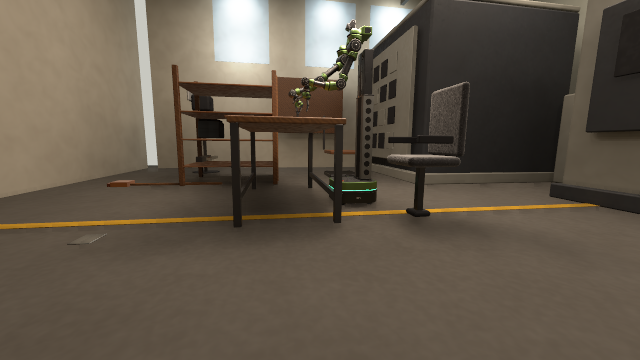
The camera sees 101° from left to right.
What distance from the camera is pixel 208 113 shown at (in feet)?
12.91

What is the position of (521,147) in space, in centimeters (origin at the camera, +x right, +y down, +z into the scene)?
(347.6, -56.1, 455.5)

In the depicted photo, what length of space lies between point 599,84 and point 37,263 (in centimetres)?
497.2

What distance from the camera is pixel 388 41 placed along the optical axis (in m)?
5.46

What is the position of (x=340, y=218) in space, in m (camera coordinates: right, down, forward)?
(0.169, 0.318, 2.181)

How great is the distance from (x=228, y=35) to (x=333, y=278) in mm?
6836

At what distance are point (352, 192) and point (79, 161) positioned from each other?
4487 mm

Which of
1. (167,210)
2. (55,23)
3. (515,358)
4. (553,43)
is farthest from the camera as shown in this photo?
(553,43)

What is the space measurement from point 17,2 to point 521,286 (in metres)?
5.75

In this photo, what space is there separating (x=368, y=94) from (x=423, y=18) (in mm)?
2488

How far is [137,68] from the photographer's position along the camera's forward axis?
20.017ft

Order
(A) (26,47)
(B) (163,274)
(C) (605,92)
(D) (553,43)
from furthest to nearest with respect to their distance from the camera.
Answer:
(D) (553,43) > (A) (26,47) > (C) (605,92) > (B) (163,274)

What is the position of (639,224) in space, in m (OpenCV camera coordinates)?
(2.699, 0.376, 2.231)

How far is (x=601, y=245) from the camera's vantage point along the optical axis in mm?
1754

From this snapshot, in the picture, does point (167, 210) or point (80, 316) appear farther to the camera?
point (167, 210)

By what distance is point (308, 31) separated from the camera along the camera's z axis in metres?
6.67

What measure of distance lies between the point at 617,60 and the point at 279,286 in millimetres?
3907

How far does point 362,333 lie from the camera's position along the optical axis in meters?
0.92

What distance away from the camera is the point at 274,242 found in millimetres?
1752

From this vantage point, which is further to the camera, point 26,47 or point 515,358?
point 26,47

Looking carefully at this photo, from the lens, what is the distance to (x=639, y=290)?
121.3 cm

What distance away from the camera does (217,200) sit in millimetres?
2991

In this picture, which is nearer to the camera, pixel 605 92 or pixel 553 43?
pixel 605 92
